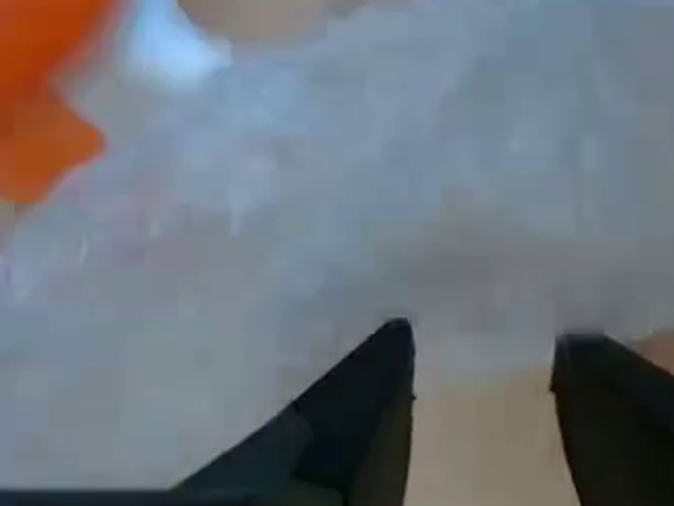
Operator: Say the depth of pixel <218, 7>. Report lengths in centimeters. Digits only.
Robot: 31.0
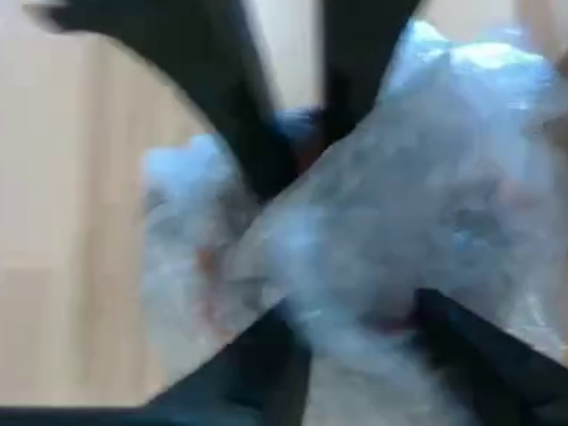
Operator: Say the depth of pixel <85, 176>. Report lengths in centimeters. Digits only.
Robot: 23.6
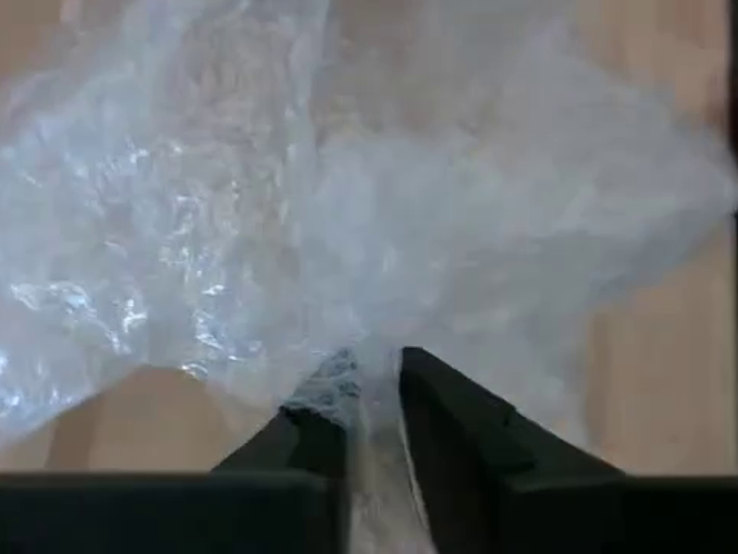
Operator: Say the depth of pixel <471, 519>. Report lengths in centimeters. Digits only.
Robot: 6.8
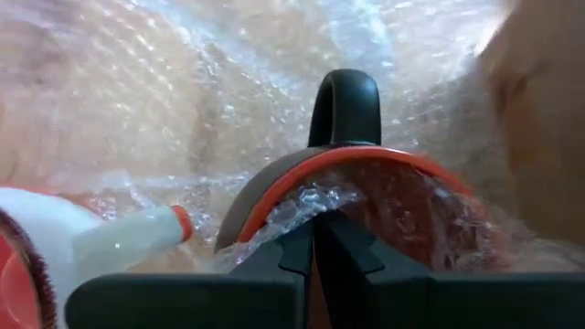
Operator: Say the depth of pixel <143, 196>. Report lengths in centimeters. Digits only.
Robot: 15.1
